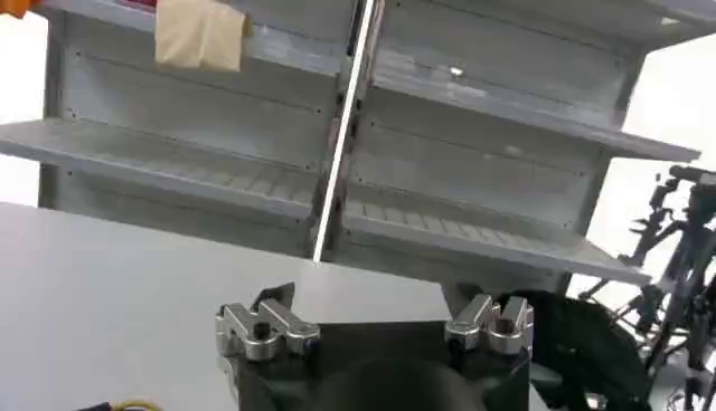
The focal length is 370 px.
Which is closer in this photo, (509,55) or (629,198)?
(509,55)

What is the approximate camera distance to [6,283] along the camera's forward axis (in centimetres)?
33.1

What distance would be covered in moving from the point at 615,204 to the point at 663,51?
1.806 feet

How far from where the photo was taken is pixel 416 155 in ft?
4.364

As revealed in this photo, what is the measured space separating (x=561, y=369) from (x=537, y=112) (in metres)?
0.791

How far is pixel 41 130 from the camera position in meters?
1.048

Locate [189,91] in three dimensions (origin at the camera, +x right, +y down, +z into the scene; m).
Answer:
(-0.574, -0.404, 1.223)

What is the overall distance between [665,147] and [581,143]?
0.310m

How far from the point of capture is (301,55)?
0.881 metres

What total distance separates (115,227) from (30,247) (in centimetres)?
9.3

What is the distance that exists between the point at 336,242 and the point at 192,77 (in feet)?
2.560

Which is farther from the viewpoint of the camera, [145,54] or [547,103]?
[547,103]

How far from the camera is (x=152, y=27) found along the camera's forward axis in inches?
33.58

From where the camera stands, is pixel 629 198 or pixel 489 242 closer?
pixel 489 242

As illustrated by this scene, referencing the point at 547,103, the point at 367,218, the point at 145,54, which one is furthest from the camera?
the point at 547,103

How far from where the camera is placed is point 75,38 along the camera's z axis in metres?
1.163

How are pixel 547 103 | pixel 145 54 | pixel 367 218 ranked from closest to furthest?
pixel 367 218
pixel 145 54
pixel 547 103

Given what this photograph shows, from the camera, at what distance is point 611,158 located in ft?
4.311

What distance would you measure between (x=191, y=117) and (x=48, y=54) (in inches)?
17.89

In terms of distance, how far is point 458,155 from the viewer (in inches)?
52.61

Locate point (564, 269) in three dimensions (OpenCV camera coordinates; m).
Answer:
(0.577, 0.163, 1.052)

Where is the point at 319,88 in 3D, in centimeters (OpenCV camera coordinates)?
(-14.4, -41.5, 124.1)

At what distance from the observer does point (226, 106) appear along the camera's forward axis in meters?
1.244
